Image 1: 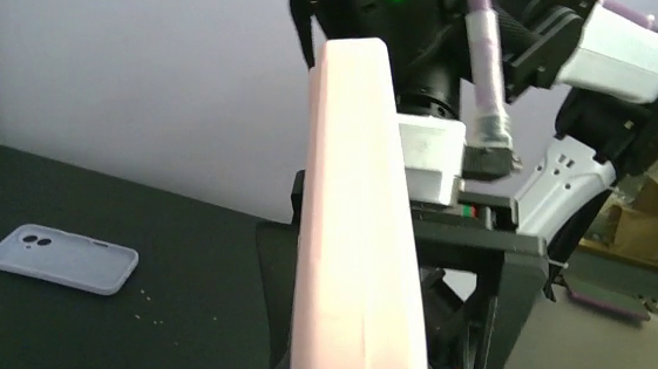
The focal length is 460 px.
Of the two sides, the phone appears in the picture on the left.
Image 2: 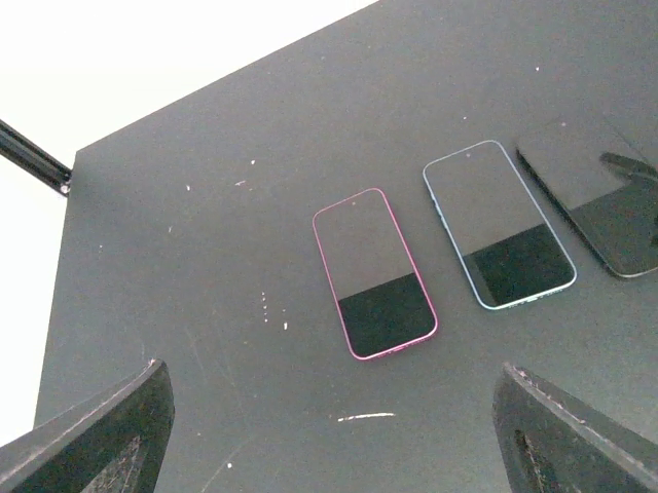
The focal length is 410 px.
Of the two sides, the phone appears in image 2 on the right.
